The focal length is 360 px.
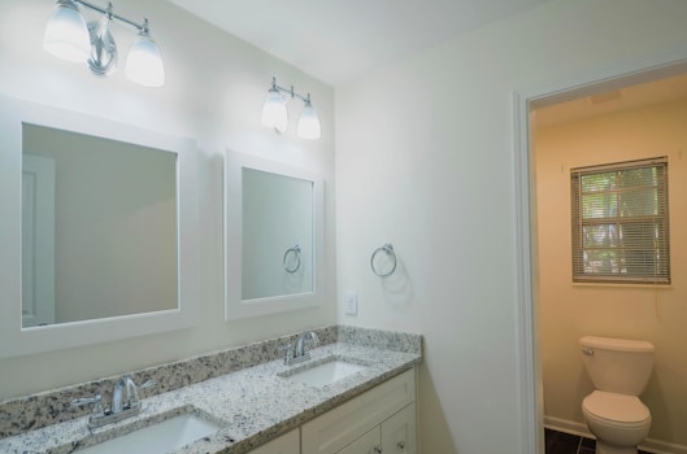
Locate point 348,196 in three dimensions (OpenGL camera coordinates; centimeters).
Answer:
(4, 17, -211)

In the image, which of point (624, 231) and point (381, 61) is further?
point (624, 231)

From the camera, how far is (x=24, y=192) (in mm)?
1148

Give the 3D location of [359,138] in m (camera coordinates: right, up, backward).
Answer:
(0.09, 0.50, -2.08)

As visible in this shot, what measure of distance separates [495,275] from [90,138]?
5.37ft

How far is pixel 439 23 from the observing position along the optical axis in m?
1.64

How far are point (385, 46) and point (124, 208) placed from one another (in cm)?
136

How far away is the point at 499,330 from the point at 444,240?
472 mm

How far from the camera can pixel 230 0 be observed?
58.9 inches

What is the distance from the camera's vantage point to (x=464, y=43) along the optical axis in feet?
5.67

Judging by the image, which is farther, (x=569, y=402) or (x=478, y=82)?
(x=569, y=402)

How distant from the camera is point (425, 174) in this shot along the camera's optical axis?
1.81 meters

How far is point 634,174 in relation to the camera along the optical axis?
2.47 m

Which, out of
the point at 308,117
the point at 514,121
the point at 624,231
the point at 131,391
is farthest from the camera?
the point at 624,231

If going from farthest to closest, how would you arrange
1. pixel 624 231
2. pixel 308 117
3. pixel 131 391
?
1. pixel 624 231
2. pixel 308 117
3. pixel 131 391

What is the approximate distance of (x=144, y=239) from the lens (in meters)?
1.39

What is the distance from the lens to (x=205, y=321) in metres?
1.53

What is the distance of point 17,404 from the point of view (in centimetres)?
107

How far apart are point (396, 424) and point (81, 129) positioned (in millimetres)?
1652

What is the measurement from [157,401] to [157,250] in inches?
21.2

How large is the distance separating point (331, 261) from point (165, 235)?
3.06ft

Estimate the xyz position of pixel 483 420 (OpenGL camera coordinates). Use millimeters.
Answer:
(635, -877, -1575)
